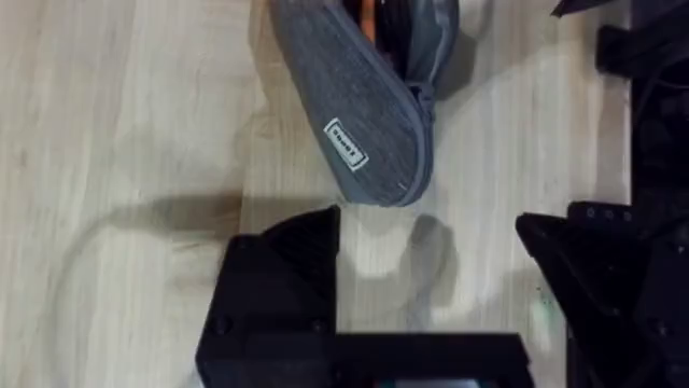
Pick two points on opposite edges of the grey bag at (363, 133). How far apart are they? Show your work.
Actual span ≈ 12.0 cm
Edge pixels: (363, 35), (363, 203)
Span in the image = 203 - 35 = 168 px
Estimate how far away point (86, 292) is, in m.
0.267
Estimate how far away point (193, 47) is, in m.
0.299
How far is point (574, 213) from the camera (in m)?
0.354
